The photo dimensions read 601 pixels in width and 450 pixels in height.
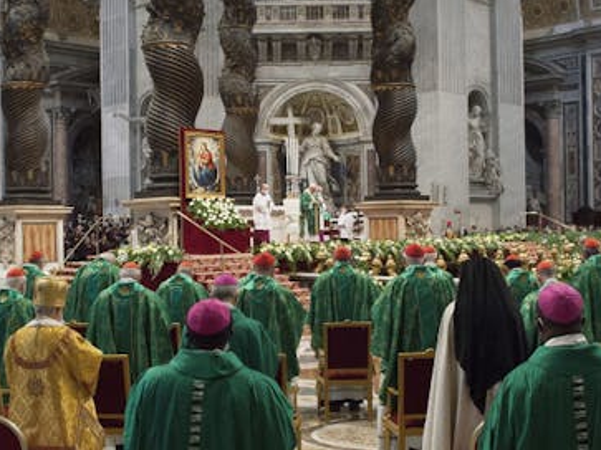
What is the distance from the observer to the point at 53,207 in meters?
14.8

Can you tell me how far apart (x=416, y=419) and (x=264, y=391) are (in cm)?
315

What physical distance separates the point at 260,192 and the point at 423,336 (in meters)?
10.1

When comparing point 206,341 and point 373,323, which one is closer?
point 206,341

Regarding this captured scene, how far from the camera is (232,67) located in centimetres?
1511

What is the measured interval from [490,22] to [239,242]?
15326 millimetres

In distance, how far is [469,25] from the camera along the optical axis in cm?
2477

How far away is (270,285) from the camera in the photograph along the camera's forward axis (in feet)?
27.6

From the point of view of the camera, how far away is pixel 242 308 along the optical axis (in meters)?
8.37

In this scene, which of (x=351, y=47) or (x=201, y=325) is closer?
(x=201, y=325)

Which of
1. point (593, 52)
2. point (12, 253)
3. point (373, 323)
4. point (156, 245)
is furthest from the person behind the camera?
point (593, 52)

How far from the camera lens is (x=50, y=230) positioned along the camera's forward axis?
1497 cm

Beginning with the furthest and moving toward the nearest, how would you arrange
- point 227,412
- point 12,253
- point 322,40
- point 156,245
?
point 322,40
point 12,253
point 156,245
point 227,412

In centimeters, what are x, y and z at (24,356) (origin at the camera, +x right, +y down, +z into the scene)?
(-160, 76, 532)

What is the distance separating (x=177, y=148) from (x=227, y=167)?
311cm

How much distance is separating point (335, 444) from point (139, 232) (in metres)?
6.13

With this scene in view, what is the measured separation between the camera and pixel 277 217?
18.1 metres

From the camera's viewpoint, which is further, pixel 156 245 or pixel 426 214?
pixel 426 214

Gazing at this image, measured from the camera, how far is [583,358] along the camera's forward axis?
3141 millimetres

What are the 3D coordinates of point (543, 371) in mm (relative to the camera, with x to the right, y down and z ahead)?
(836, 503, 3145)

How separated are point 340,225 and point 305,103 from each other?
5.97 metres

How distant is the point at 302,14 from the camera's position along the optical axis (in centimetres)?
2381

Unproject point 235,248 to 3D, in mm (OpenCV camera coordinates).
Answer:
(-885, 331, 12608)
